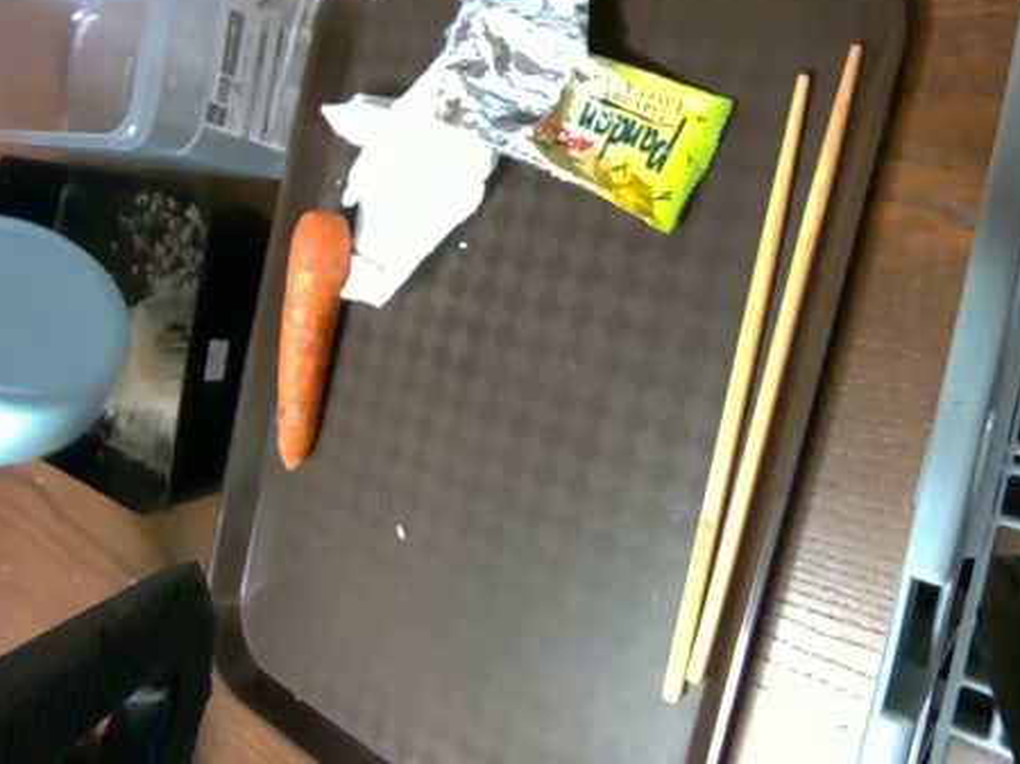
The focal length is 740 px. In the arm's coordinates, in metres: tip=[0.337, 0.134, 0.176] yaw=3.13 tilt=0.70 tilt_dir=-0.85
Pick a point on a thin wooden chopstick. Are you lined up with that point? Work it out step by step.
Thin wooden chopstick: at (817, 209)
Where the gripper would land if lowered vertically: (868, 490)
Error right in the image ≈ -0.014 m
Error up in the image ≈ 0.099 m
Image right, in the arm's axes = (cos(yaw), sin(yaw)) = (cos(3.13), sin(3.13)) = (-1.000, 0.012)
Image up, in the arm's axes = (-sin(yaw), cos(yaw)) = (-0.012, -1.000)
Move = error right · image right + error up · image up = -0.014 · (-1.000, 0.012) + 0.099 · (-0.012, -1.000) = (0.013, -0.099) m
Target = tip + move = (0.337, 0.134) + (0.013, -0.099) = (0.350, 0.035) m
Distance to move = √(0.013² + (-0.099)²) = 0.100 m
Lined up (within 0.02 m)? 0.100 ≥ 0.02, so no
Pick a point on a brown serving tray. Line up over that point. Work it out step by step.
Brown serving tray: at (454, 642)
Where the gripper would land if lowered vertically: (868, 490)
Error right in the image ≈ -0.184 m
Error up in the image ≈ -0.081 m
Image right, in the arm's axes = (cos(yaw), sin(yaw)) = (cos(3.13), sin(3.13)) = (-1.000, 0.012)
Image up, in the arm's axes = (-sin(yaw), cos(yaw)) = (-0.012, -1.000)
Move = error right · image right + error up · image up = -0.184 · (-1.000, 0.012) + (-0.081) · (-0.012, -1.000) = (0.185, 0.079) m
Target = tip + move = (0.337, 0.134) + (0.185, 0.079) = (0.522, 0.213) m
Distance to move = √(0.185² + 0.079²) = 0.201 m
Lined up already (within 0.02 m)? 0.201 ≥ 0.02, so no
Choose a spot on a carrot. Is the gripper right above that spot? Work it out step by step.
Carrot: at (318, 273)
Where the gripper would land if lowered vertically: (868, 490)
Error right in the image ≈ -0.256 m
Error up in the image ≈ 0.094 m
Image right, in the arm's axes = (cos(yaw), sin(yaw)) = (cos(3.13), sin(3.13)) = (-1.000, 0.012)
Image up, in the arm's axes = (-sin(yaw), cos(yaw)) = (-0.012, -1.000)
Move = error right · image right + error up · image up = -0.256 · (-1.000, 0.012) + 0.094 · (-0.012, -1.000) = (0.255, -0.097) m
Target = tip + move = (0.337, 0.134) + (0.255, -0.097) = (0.592, 0.037) m
Distance to move = √(0.255² + (-0.097)²) = 0.273 m
Lined up (within 0.02 m)? 0.273 ≥ 0.02, so no
